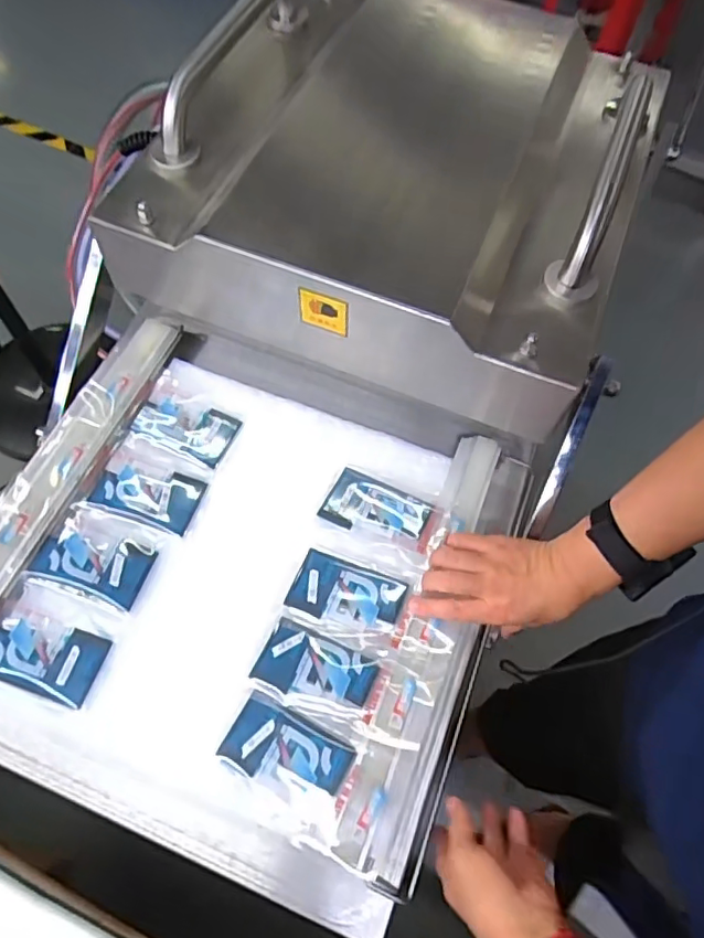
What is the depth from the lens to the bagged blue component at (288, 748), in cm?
52.0
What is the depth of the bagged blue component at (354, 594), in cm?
57.8
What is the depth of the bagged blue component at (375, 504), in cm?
62.4
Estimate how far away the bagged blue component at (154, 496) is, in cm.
62.6
